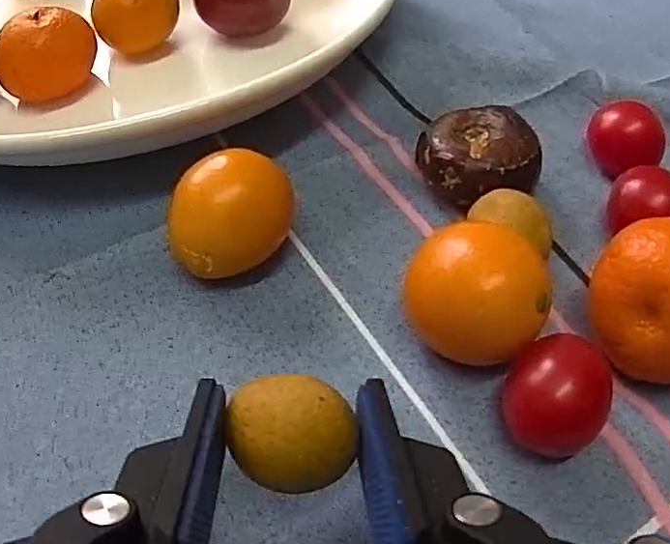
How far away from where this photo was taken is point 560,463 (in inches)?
5.52

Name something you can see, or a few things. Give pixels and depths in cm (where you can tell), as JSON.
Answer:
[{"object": "lone citrus", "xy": [230, 214], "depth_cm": 15.8}, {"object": "plate", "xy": [356, 23]}]

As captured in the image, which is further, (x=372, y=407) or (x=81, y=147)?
(x=81, y=147)

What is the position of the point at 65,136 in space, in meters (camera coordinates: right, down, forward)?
(-0.080, -0.040, 0.161)

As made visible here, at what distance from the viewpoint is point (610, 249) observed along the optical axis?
14.9 cm

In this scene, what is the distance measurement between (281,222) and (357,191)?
40 millimetres

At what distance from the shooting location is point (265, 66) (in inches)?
8.98

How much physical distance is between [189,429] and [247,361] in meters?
0.059

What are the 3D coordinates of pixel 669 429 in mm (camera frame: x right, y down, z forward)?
(94, 44, 143)

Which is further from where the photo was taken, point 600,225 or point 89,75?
point 89,75

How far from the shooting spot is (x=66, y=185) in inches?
7.77

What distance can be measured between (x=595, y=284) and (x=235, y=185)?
0.335 ft

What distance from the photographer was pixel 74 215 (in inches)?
7.42

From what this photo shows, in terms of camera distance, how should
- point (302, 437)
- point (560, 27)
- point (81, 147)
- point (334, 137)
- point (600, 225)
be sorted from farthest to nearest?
1. point (560, 27)
2. point (334, 137)
3. point (600, 225)
4. point (81, 147)
5. point (302, 437)

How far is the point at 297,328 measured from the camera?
6.51 inches

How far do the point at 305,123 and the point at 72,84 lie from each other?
94 mm

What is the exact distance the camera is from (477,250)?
142mm

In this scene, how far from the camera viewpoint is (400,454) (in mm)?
96
